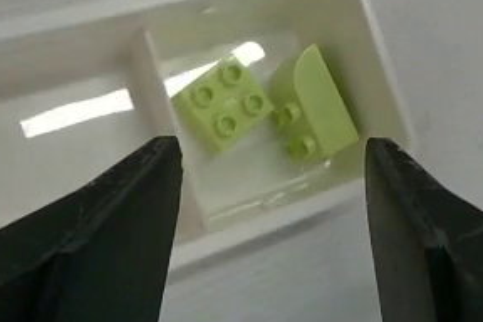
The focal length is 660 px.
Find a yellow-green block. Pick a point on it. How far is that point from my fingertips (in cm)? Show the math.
Where the fingertips would meet: pixel (281, 151), depth ~ 14.9 cm
Yellow-green block: pixel (312, 119), depth ~ 28.6 cm
Ahead = object depth - fingertip depth = 28.6 - 14.9 = 13.7 cm
Right of the fingertips ~ 0.8 cm
Down from the fingertips ~ 0.1 cm
Distance = sqrt(ahead**2 + right**2 + down**2) = sqrt(13.7**2 + 0.8**2 + 0.1**2) = 13.7 cm
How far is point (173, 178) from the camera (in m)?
0.14
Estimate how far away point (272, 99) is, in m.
0.30
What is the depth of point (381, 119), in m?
0.29
